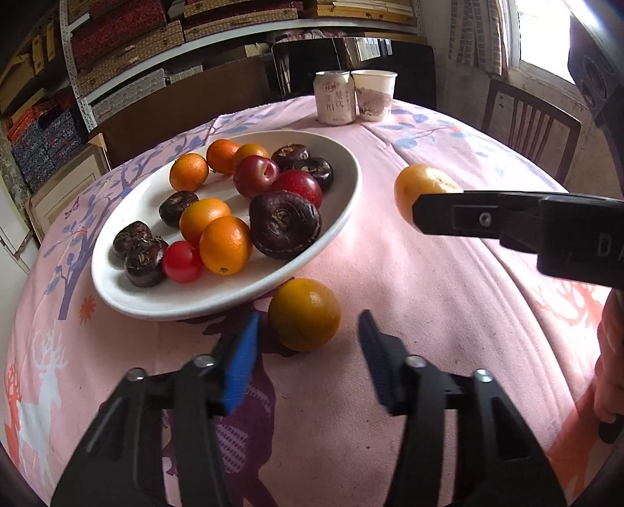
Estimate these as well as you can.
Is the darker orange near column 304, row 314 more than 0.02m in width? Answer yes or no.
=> yes
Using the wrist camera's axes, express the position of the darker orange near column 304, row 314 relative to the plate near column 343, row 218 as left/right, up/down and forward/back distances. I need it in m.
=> 0.022m left, 0.047m down, 0.028m back
